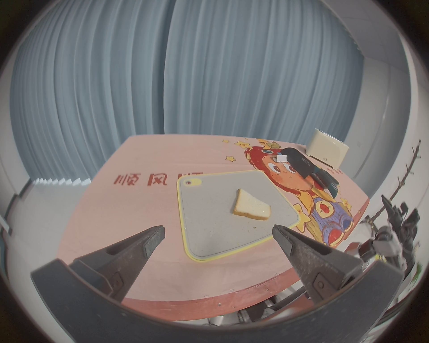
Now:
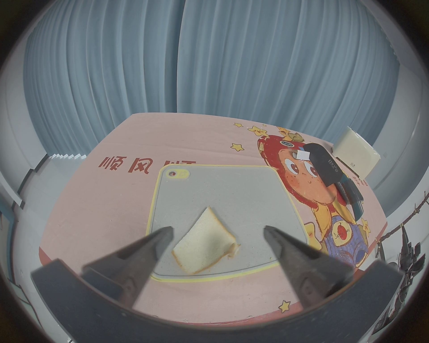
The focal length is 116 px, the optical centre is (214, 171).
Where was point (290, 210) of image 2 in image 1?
[280, 197]
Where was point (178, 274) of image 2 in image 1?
[217, 252]
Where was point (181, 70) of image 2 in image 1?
[167, 94]
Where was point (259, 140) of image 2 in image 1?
[245, 151]
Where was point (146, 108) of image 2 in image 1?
[134, 132]
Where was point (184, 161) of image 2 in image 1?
[193, 172]
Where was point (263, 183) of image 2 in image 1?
[256, 181]
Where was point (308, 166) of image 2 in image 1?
[287, 166]
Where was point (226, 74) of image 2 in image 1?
[207, 96]
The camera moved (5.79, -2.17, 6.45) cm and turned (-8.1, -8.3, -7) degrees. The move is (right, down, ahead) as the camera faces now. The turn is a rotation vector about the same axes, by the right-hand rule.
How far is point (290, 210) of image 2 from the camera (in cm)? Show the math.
Same point in image 1: (280, 197)
Lens distortion: too large to triangulate
Depth by eye ≈ 18.9 cm
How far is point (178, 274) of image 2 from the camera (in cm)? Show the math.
Same point in image 1: (217, 252)
Lens distortion: too large to triangulate
Depth by eye ≈ 10.9 cm
